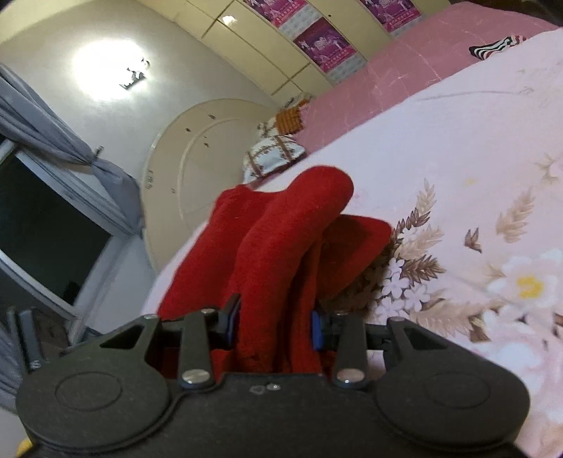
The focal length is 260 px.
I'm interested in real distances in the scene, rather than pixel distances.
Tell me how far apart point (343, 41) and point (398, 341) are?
2.516m

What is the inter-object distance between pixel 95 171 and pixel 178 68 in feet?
4.069

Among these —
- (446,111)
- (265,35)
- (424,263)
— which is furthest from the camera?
(265,35)

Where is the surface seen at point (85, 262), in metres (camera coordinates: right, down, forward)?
(-0.919, 0.108, 1.015)

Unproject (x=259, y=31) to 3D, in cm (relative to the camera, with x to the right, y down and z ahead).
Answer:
(-15.0, -191.0, 183.2)

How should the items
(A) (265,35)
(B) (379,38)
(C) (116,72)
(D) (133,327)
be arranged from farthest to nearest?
(A) (265,35), (B) (379,38), (C) (116,72), (D) (133,327)

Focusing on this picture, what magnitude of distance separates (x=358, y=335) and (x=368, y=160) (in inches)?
12.07

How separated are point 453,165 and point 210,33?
2.675m

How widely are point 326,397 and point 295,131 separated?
1.801 m

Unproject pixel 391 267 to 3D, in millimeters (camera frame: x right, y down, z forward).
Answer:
(102, 24, 216)

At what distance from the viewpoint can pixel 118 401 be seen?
4.2 cm

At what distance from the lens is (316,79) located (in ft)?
6.993

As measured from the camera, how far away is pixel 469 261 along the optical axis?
158 millimetres

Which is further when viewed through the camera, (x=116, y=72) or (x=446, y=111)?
(x=116, y=72)

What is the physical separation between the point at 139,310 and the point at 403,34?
228.8 cm

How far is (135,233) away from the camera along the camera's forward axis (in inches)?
46.77

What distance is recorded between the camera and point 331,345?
3.81 inches

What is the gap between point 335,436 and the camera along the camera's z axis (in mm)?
39

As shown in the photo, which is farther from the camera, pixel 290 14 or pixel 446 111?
pixel 290 14

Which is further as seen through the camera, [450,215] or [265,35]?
[265,35]

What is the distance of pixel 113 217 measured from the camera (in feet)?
3.701

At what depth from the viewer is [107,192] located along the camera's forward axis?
1.063m

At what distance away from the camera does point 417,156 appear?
10.30 inches
